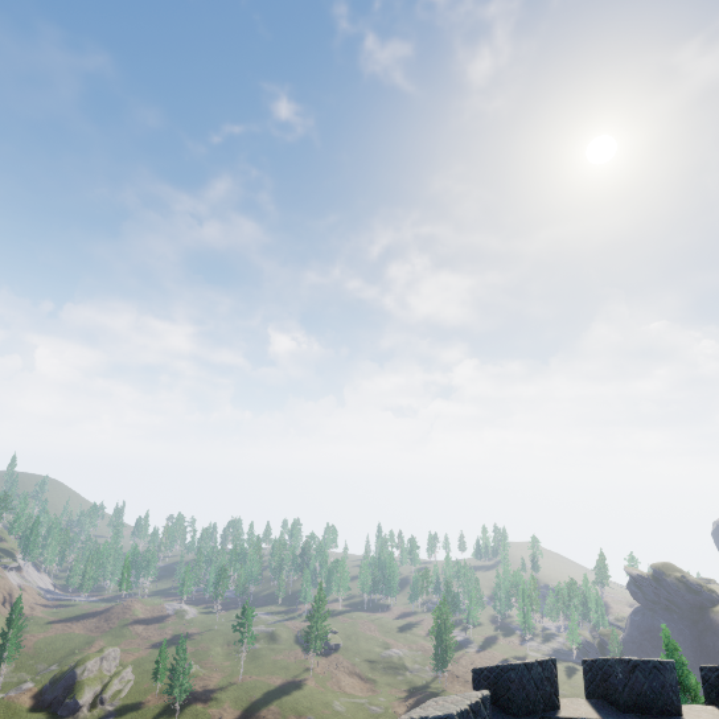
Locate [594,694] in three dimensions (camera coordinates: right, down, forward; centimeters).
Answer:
(552, 803, 1052)

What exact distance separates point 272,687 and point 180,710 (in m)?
15.5

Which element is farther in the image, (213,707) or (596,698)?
(213,707)

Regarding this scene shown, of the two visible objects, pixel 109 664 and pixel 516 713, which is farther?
pixel 109 664

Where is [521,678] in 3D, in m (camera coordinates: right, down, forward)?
(3.36, 6.78, 9.23)

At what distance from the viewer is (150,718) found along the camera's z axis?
5820cm

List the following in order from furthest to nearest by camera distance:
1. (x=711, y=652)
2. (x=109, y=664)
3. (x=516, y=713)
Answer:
(x=711, y=652) → (x=109, y=664) → (x=516, y=713)

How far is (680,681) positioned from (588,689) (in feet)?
59.4

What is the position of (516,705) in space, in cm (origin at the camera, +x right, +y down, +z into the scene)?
(317, 718, 901)

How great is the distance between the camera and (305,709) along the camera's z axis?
6491cm

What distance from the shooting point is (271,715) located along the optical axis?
62.8 metres

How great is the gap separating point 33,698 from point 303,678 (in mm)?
41474

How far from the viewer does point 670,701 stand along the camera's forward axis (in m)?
9.76

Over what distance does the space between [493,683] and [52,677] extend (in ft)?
274

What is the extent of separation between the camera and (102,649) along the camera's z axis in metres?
67.7

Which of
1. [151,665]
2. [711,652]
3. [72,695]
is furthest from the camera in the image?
[711,652]

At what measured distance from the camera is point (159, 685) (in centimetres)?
6362

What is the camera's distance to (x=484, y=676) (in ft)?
32.0

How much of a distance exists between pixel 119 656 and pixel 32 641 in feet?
62.9

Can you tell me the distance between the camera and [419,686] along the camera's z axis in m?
78.2

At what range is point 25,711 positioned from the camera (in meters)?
55.9

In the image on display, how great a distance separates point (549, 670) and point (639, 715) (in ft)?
6.68

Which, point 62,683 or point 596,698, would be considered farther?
point 62,683
